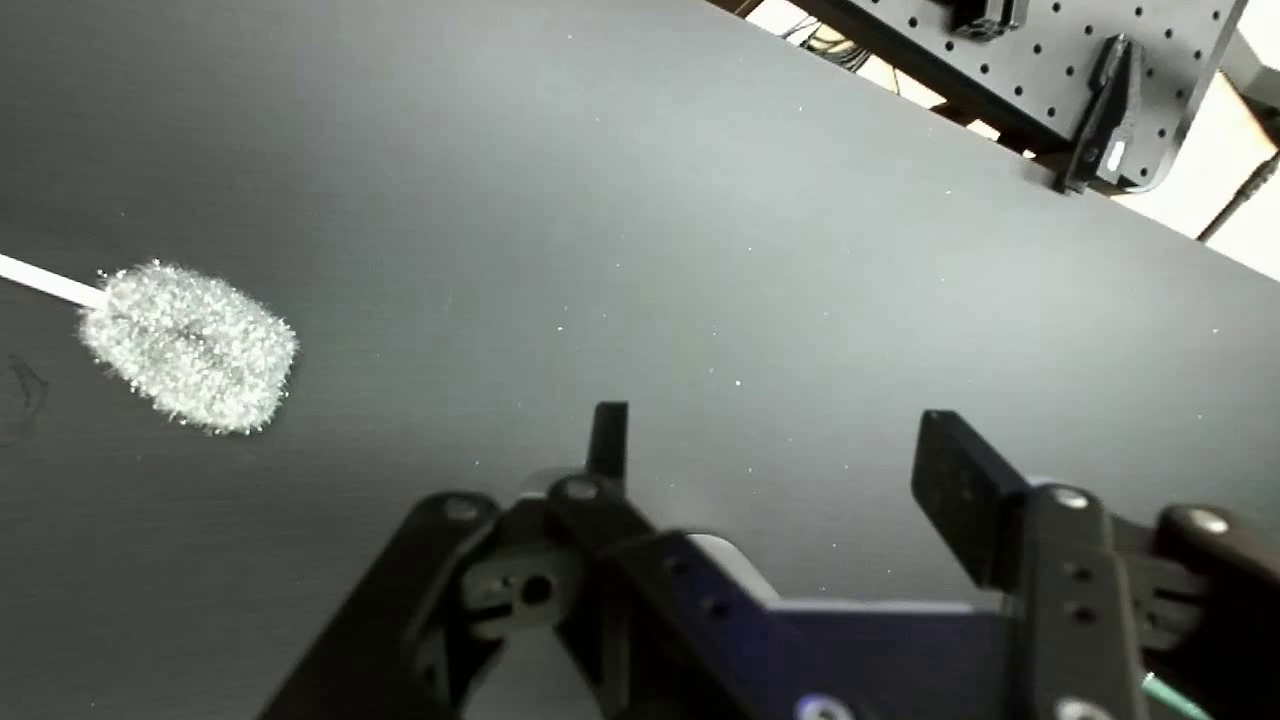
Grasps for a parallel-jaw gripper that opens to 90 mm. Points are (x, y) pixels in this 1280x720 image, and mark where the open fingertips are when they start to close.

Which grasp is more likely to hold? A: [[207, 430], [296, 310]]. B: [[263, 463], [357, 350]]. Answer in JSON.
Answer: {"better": "A", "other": "slips"}

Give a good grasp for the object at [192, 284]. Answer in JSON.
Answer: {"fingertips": [[163, 419], [249, 277]]}

